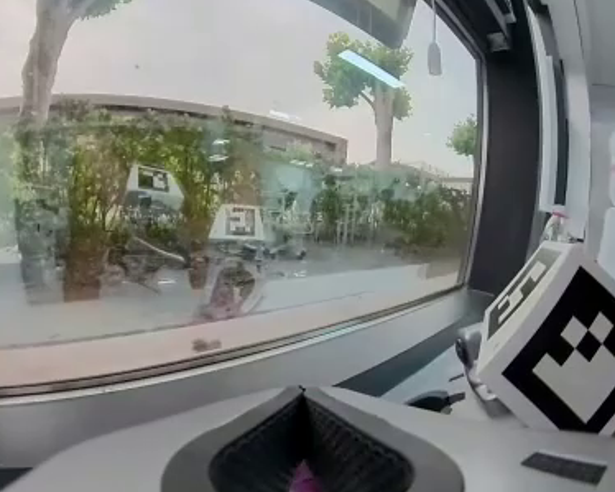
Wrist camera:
point (430, 293) distance from viewpoint ... 45.0 centimeters
closer one (point (466, 63), point (240, 170)) ... point (240, 170)
range to point (461, 94) ... 42.4 centimeters
point (466, 63) distance from point (204, 194) ... 59.5 centimeters
